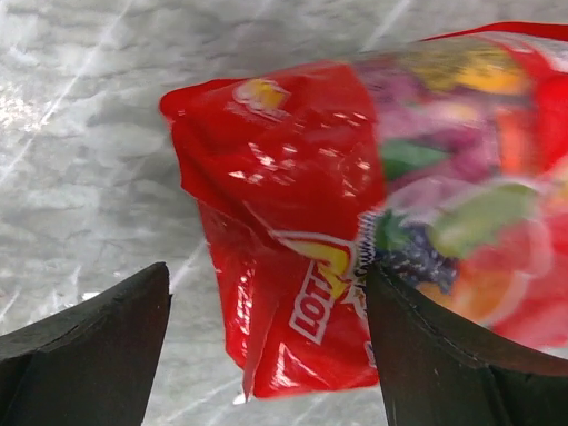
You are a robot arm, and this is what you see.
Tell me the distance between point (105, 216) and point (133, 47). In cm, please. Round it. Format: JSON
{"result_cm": 7}
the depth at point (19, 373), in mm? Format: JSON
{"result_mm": 65}
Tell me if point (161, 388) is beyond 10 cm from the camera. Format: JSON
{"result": true}
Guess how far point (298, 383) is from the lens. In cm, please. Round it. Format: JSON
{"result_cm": 15}
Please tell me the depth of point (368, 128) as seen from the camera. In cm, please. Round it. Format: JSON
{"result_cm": 12}
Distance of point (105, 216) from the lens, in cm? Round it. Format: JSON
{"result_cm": 17}
